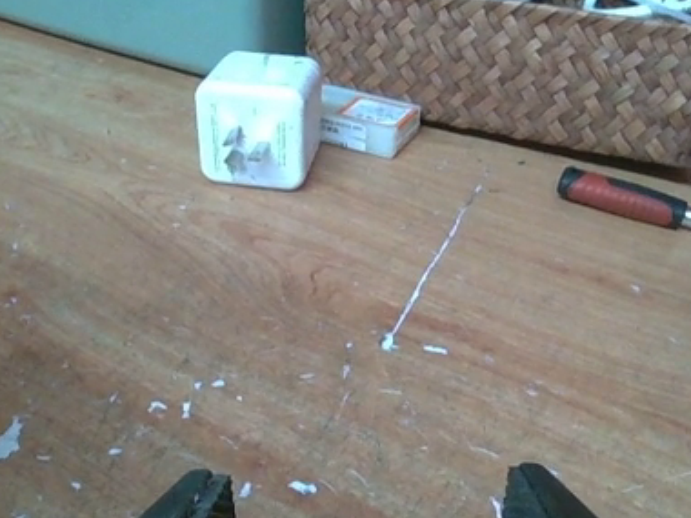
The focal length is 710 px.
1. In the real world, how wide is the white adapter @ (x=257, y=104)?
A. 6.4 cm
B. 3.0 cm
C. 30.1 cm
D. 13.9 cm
A. 6.4 cm
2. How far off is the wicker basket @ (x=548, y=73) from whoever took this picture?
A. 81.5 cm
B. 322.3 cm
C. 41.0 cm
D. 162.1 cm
C. 41.0 cm
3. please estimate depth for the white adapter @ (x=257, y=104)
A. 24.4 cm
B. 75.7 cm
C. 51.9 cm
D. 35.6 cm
D. 35.6 cm
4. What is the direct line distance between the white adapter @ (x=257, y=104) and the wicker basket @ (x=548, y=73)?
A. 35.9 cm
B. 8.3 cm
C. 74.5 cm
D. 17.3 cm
D. 17.3 cm
